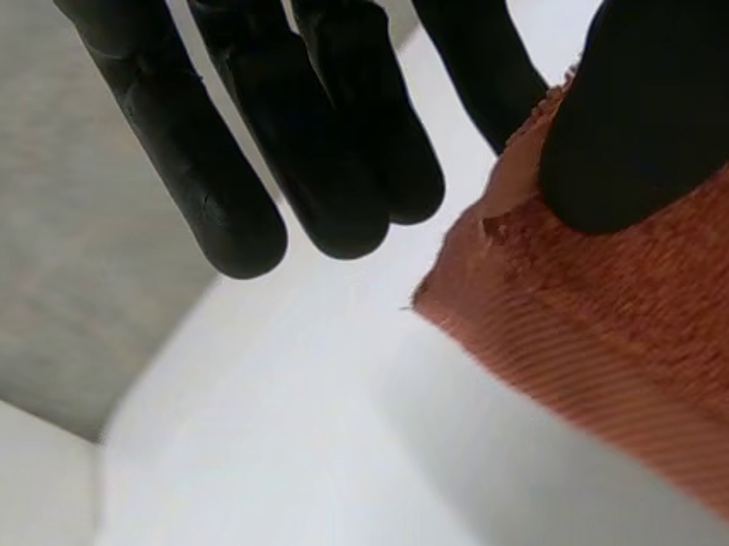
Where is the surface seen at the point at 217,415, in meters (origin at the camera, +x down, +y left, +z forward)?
(0.102, 0.104, 0.491)

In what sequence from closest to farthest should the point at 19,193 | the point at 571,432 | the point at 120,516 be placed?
1. the point at 571,432
2. the point at 120,516
3. the point at 19,193

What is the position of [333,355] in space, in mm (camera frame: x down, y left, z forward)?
(51, 18, 416)

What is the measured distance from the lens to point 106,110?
60.5cm

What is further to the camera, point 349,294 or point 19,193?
point 19,193

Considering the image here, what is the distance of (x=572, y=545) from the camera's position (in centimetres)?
22.2

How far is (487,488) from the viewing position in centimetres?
26.4

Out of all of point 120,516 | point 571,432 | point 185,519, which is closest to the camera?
point 571,432

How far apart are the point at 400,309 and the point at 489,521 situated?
0.156 m

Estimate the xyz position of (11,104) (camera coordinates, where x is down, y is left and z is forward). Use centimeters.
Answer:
(-14.0, 29.3, 58.0)

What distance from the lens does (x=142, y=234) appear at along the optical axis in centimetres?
64.7

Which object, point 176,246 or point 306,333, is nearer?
point 306,333

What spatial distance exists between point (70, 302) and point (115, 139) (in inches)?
6.21

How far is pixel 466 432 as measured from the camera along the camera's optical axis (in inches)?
11.43

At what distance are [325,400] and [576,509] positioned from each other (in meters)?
0.190

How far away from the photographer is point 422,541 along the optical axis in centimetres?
27.4

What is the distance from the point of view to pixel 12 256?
61.5 centimetres

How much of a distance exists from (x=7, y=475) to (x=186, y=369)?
152 millimetres

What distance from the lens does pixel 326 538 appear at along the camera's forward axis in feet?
1.051

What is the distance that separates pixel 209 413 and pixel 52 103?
0.995 feet

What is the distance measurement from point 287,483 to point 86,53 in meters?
0.419

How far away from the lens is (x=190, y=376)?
0.580 metres

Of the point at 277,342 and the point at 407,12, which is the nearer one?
the point at 277,342
